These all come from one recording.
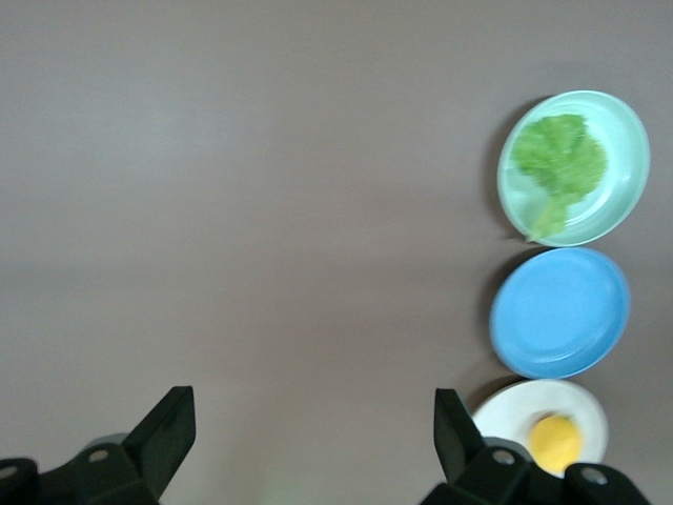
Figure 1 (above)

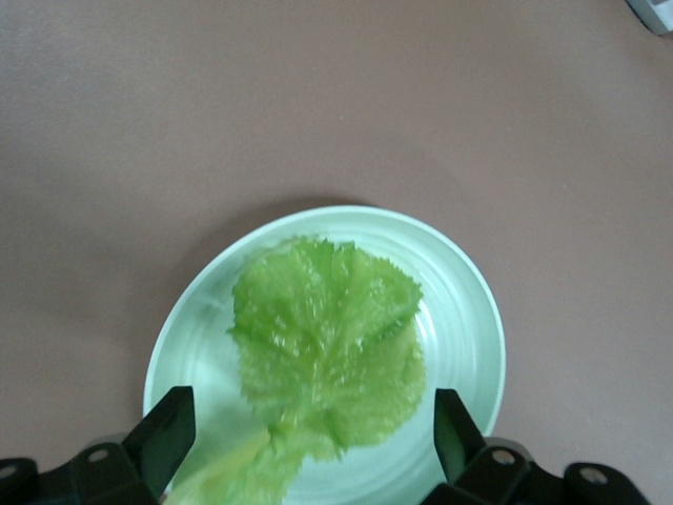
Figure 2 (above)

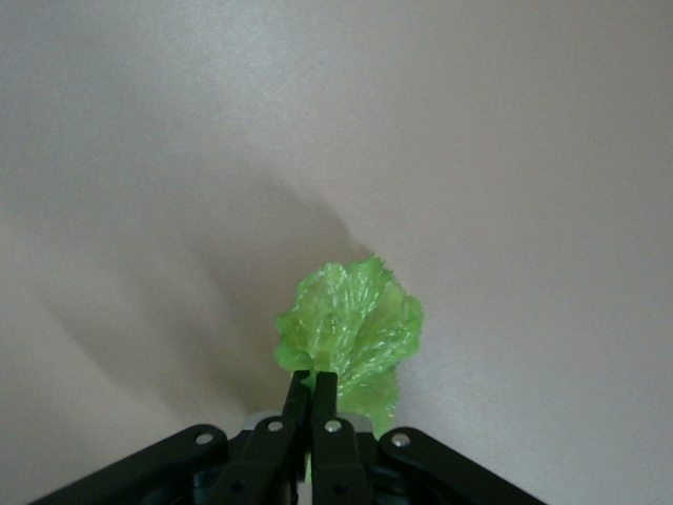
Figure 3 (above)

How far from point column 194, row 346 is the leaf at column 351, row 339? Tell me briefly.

88 millimetres or so.

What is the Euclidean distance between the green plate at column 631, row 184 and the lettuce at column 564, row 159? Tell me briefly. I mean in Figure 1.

It comes to 105 millimetres.

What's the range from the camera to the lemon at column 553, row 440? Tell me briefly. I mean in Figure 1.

The depth is 597 millimetres.

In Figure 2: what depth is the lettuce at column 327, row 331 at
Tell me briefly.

213 millimetres from the camera.

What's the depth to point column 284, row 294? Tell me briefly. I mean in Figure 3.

Somewhere near 211 millimetres.

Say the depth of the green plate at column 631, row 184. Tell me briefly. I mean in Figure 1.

It's about 541 millimetres away.

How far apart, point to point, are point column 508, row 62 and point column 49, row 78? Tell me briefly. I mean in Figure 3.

Best guess: 218 millimetres.

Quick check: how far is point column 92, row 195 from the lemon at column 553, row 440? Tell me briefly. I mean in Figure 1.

724 millimetres or so.

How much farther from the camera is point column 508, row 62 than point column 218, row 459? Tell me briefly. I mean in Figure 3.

100 millimetres.

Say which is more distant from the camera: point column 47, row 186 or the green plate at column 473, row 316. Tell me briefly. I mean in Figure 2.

My answer is the green plate at column 473, row 316.

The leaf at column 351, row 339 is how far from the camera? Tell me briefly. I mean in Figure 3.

Around 172 millimetres.

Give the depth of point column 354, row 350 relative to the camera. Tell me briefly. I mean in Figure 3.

Somewhere near 173 millimetres.

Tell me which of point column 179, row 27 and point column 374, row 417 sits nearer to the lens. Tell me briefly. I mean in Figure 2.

Point column 179, row 27 is the nearer one.

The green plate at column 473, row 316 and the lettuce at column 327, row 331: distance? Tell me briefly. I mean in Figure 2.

Roughly 89 millimetres.

